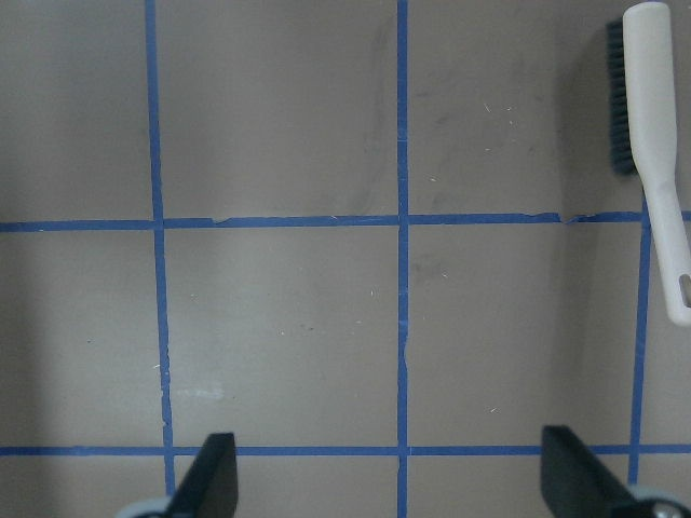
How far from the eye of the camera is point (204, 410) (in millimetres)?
517

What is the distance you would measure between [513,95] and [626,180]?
0.449 feet

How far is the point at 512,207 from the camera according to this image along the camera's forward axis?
48.6 cm

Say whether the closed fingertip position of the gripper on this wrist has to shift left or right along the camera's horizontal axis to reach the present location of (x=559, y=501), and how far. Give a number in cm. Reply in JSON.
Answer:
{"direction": "right", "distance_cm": 4.4}

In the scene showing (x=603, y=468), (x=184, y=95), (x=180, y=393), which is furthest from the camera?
(x=180, y=393)

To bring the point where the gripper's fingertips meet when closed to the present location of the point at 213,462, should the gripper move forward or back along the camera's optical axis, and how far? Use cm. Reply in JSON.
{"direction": "back", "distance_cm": 3.4}

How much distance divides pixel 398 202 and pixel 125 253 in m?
0.28

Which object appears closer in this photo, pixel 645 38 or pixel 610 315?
pixel 645 38

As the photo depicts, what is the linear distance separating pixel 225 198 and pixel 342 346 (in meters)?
0.19

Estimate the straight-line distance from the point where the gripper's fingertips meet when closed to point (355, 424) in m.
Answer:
0.37

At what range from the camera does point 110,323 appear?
0.51 m

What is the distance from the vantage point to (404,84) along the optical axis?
476 millimetres

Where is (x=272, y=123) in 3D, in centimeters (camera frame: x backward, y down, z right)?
(-48.3, -13.2, -7.1)

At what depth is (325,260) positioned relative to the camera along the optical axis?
49.6cm

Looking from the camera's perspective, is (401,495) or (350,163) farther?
(401,495)

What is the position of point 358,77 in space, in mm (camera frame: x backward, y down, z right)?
(-476, -174, 12)

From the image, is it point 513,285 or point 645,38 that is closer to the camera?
point 645,38

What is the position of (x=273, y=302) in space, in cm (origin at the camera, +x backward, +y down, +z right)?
(-50.2, 4.2, -7.3)

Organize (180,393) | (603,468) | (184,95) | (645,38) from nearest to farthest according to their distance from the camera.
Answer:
(603,468) → (645,38) → (184,95) → (180,393)

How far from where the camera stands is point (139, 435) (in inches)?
20.54

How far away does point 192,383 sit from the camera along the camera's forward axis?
514mm

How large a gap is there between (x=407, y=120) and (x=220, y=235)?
8.41 inches

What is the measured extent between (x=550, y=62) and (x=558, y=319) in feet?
0.81

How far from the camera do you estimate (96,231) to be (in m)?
0.50

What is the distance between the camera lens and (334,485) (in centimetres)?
52.2

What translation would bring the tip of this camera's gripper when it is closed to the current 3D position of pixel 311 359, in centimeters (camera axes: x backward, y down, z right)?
(-34.7, 4.3, -4.8)

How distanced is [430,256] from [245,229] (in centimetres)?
18.4
